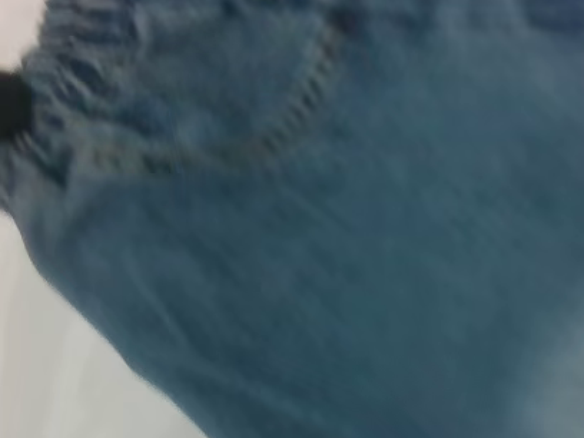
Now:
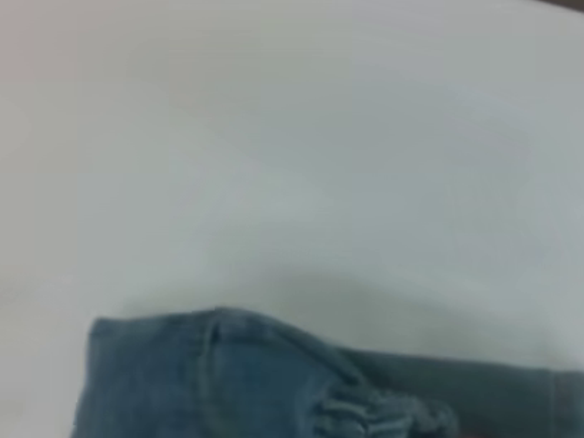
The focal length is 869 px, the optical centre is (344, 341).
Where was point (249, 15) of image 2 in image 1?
out of view
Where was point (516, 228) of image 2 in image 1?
out of view
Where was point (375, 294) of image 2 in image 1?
out of view
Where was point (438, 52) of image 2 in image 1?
out of view
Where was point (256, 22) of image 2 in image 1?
out of view
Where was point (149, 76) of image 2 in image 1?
out of view
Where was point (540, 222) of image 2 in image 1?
out of view
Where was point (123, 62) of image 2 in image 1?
out of view
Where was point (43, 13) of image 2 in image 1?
out of view
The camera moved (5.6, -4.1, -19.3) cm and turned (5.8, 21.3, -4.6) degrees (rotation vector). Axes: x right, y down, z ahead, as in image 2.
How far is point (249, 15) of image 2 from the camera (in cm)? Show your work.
Match in image 1: out of view, so can't triangulate
Depth ≈ 52.9 cm
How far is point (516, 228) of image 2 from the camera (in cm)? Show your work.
Match in image 1: out of view, so can't triangulate
Depth ≈ 43.2 cm
